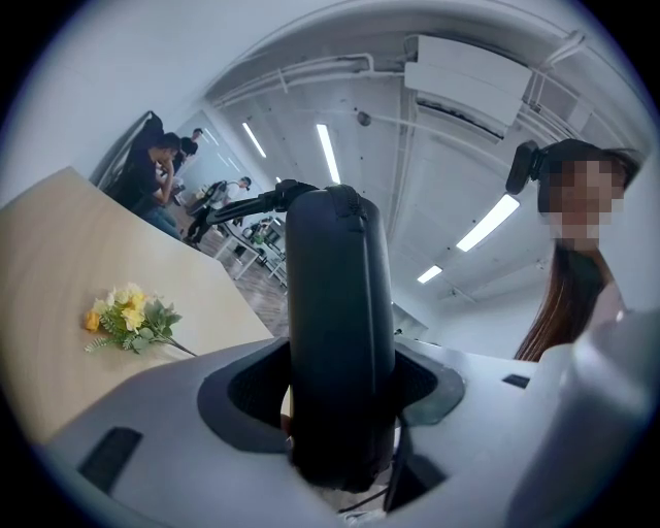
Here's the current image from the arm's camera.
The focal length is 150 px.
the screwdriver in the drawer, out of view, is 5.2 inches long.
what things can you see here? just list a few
flowers, a table, people, ceiling lights, pipes

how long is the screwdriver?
the screwdriver is 5.2 inches long.

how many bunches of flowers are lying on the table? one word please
one

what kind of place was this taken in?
an indoor office or workshop

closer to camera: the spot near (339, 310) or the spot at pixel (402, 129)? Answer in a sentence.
That would be the spot near (339, 310).

